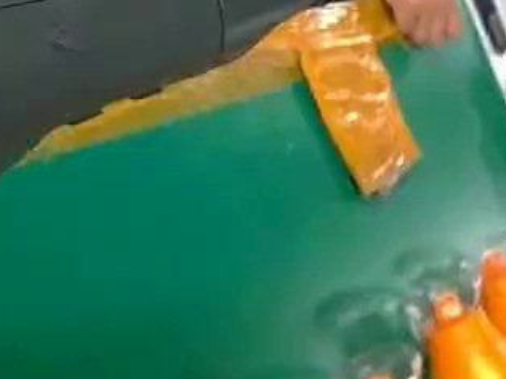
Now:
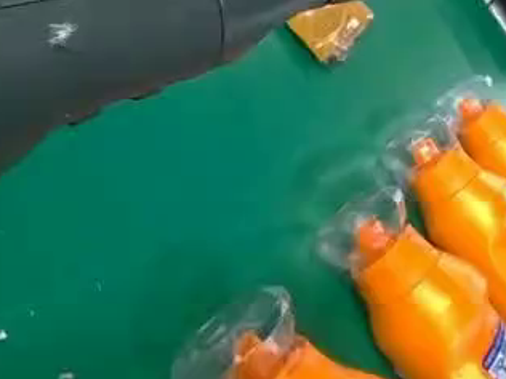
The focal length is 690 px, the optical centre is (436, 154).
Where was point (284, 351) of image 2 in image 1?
out of view
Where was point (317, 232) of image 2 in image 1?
out of view
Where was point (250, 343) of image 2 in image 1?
out of view
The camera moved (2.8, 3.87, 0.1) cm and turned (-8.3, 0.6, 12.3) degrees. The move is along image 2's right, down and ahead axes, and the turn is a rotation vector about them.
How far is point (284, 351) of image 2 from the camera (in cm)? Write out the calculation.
Match in image 1: out of view, so can't triangulate
Estimated depth ≈ 29.3 cm
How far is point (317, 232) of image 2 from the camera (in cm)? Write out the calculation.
Match in image 1: out of view, so can't triangulate
Estimated depth ≈ 43.6 cm
